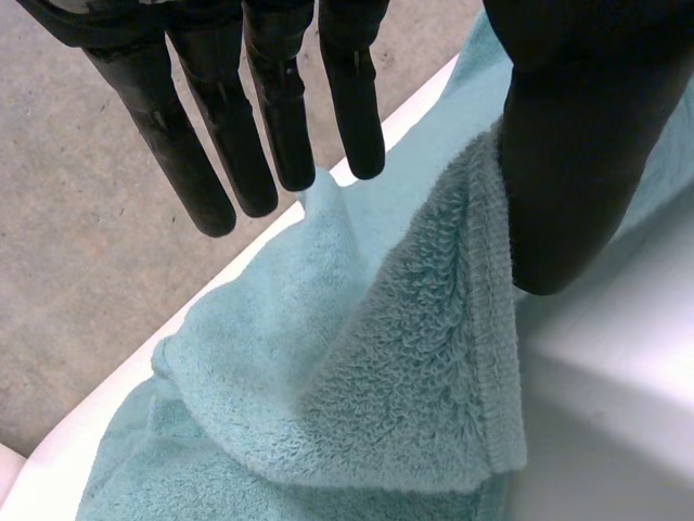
[request] Could you estimate how far the surface at (168, 287) is from the camera?
[reply] 612 millimeters.
[request] the depth at the surface at (130, 274)?
[reply] 589 millimeters.
[request] distance from camera to the surface at (172, 281)?
[reply] 613 millimeters.
[request] More than 1000 millimeters between the camera and the surface at (105, 207)?
[reply] Nope.
[request] How far is the surface at (86, 125) to the surface at (130, 274)?
[reply] 201 millimeters.
[request] Is the surface at (102, 271) less than 400 millimeters from the camera?
[reply] Nope.
[request] Please report the distance between the lens and the surface at (86, 125).
[reply] 542 millimeters.
